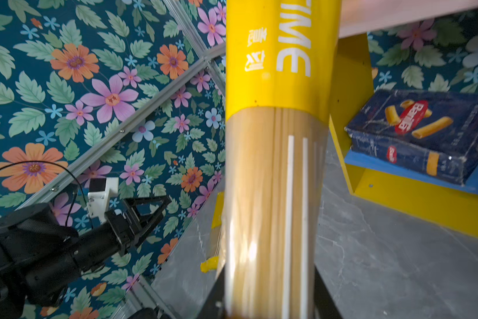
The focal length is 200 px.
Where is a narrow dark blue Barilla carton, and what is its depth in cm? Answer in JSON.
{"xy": [427, 131], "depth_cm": 33.1}
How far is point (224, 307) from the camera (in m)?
0.064
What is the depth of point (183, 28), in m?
0.766
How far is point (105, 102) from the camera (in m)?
0.609
